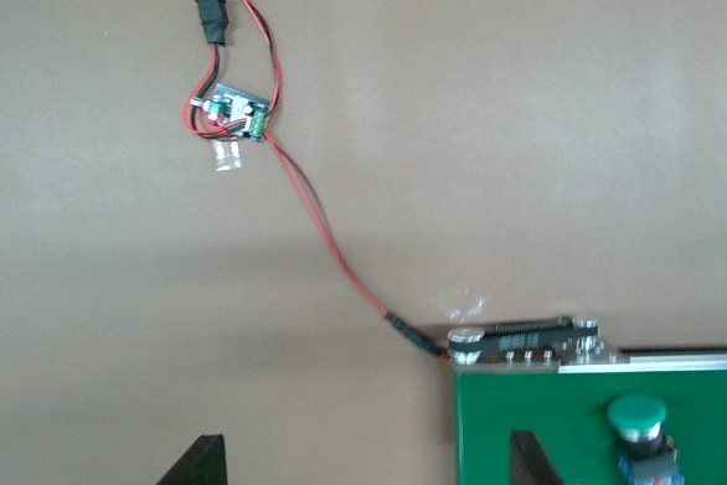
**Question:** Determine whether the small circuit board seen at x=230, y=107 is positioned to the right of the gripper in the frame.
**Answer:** No

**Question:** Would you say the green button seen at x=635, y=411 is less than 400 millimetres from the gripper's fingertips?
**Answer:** Yes

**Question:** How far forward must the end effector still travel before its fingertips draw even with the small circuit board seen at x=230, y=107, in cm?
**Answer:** 25.6

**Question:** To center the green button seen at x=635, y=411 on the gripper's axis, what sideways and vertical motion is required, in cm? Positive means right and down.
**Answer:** (18.5, 6.5)

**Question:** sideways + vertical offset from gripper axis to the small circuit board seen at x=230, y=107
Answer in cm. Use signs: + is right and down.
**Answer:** (-13.4, -17.1)

